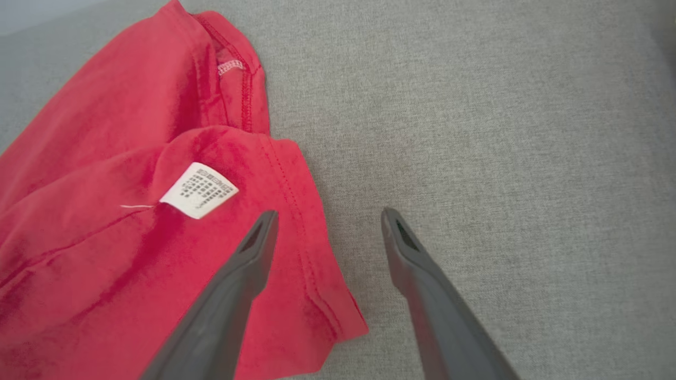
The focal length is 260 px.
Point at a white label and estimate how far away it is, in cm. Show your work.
Pixel: (198, 190)
Edge pixels: (183, 212), (218, 173)
Size in pixels = sqrt((218 - 183)**2 + (212 - 173)**2) = 52 px
Real size ~ 2.5 cm
Depth = focal length * real size / size in pixels = 260 * 2.5 / 52 = 12.5 cm
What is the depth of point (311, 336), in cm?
13.2
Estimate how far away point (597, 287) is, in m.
0.126
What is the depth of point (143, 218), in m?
0.126
